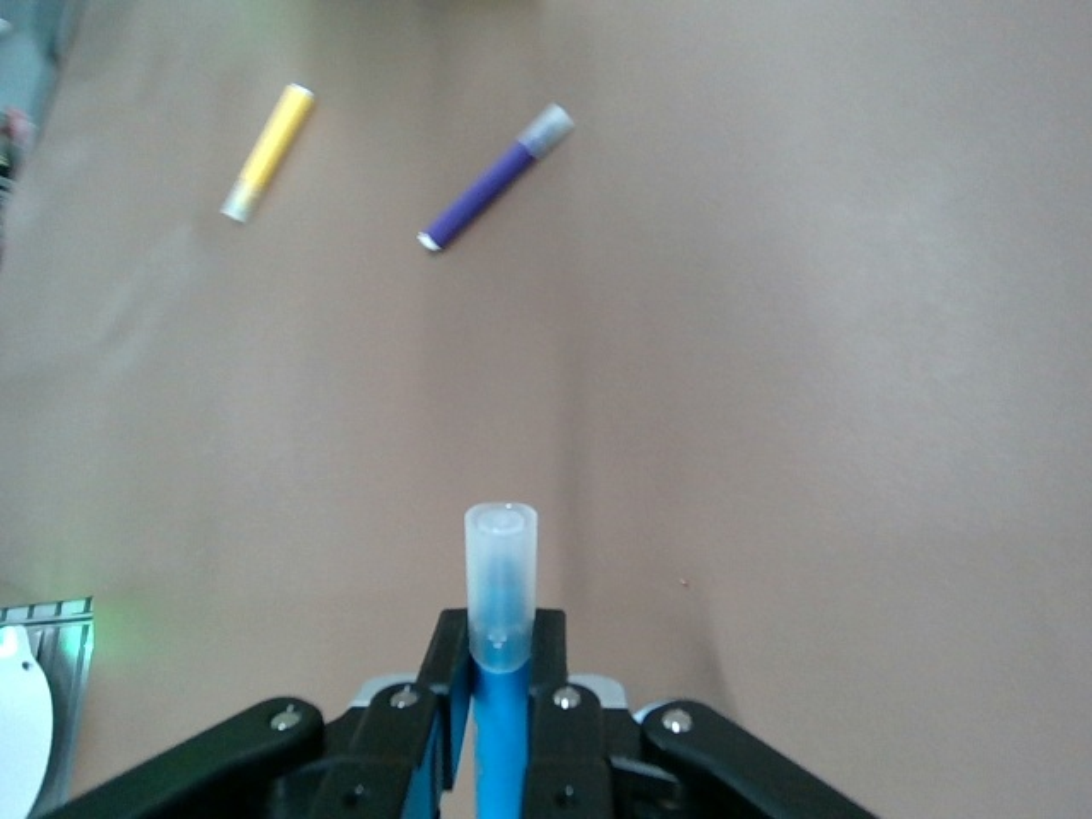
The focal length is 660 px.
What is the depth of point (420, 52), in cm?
54.1
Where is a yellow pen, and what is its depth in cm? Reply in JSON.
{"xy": [294, 106], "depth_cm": 58.6}
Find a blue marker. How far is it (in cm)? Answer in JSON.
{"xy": [551, 127], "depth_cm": 44.9}
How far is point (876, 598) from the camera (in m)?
0.30
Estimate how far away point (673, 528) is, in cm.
34.8
